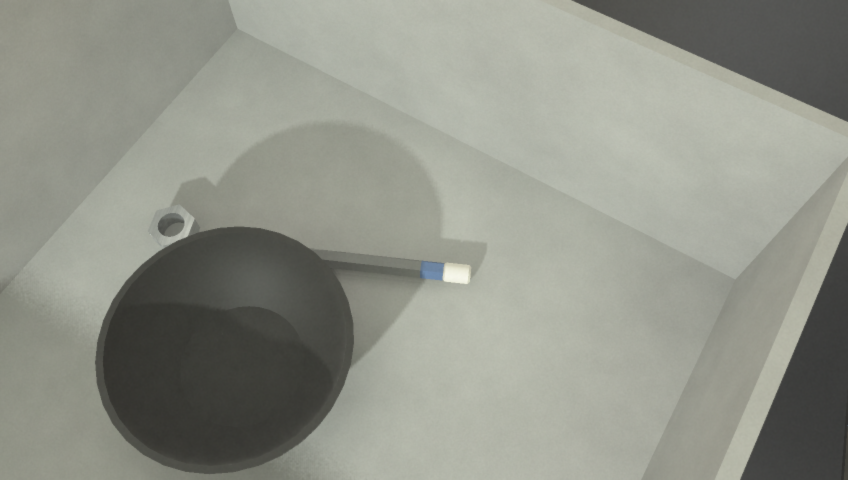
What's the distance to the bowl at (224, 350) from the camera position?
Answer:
0.347 m.
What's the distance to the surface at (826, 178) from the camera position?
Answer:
0.280 m.
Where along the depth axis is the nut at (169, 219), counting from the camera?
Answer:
0.374 m.
